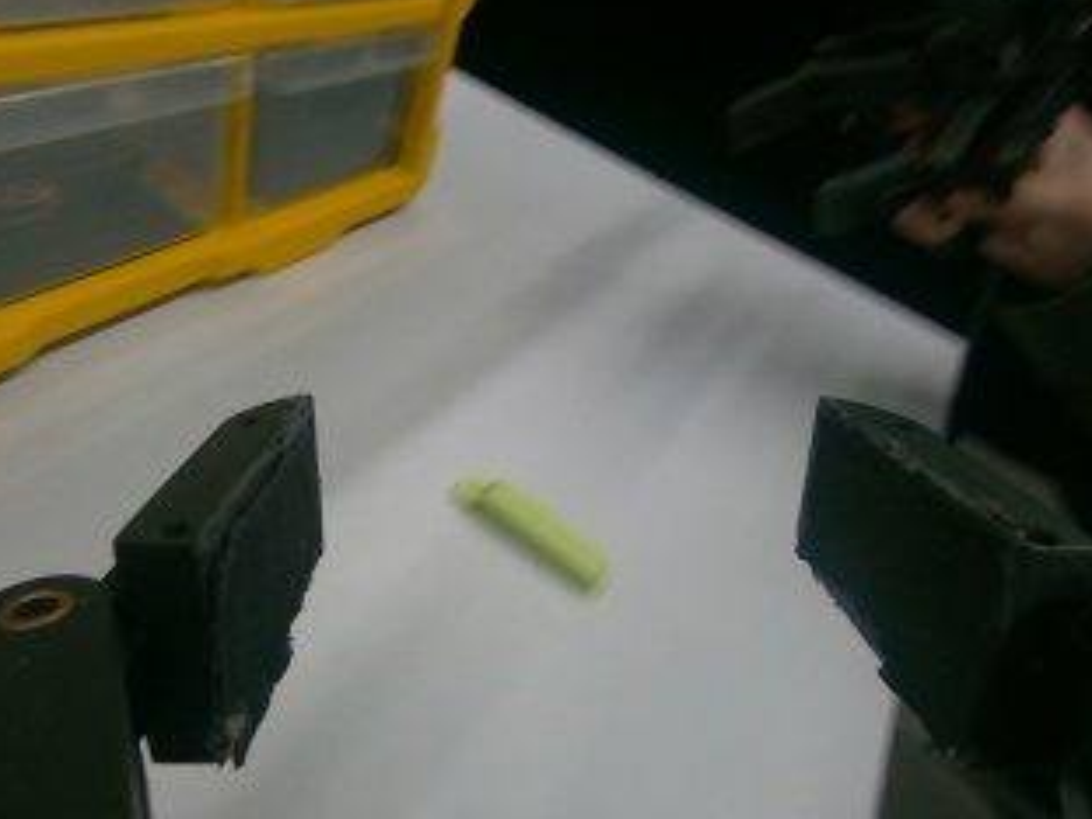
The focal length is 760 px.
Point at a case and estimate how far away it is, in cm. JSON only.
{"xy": [19, 190], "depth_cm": 25.3}
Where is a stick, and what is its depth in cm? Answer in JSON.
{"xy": [537, 537], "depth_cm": 29.1}
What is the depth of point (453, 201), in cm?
47.0
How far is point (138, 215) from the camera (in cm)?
30.2
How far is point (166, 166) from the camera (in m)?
0.300
